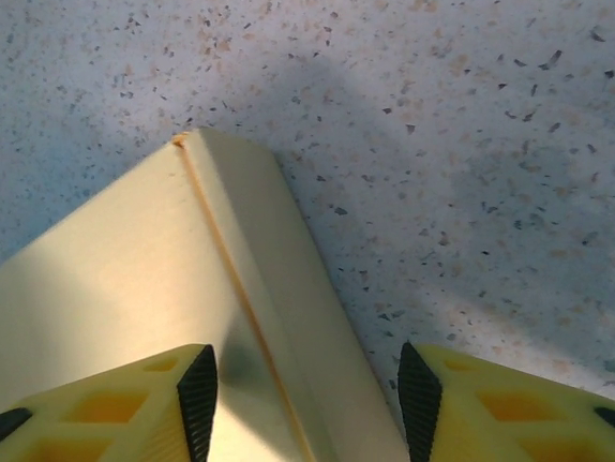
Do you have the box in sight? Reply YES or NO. YES
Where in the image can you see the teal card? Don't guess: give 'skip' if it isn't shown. skip
